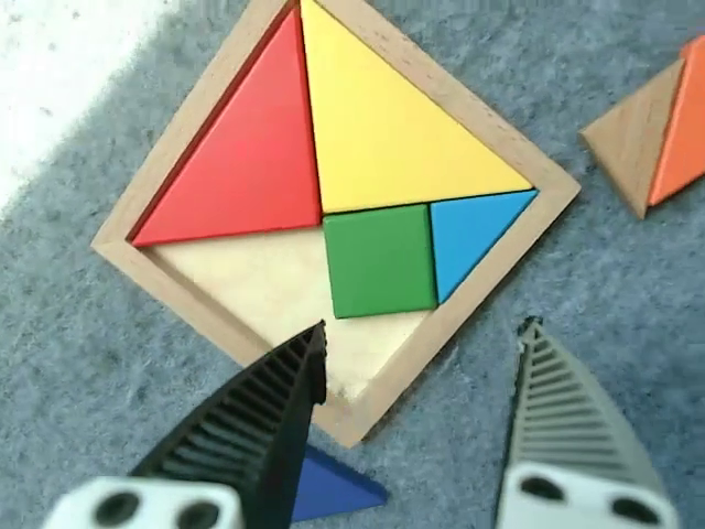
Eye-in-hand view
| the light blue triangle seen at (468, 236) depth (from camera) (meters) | 0.164 |
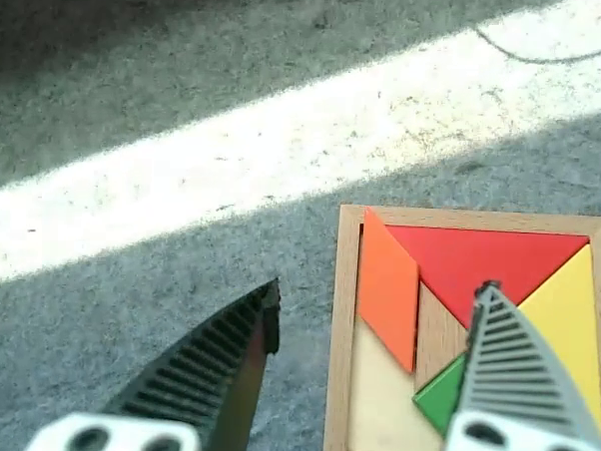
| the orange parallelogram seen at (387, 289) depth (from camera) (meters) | 0.206 |
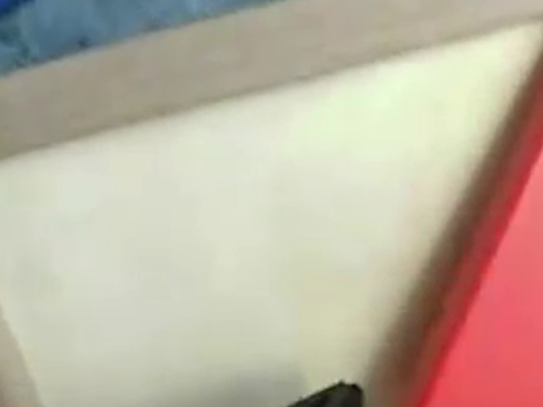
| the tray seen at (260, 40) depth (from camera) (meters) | 0.118 |
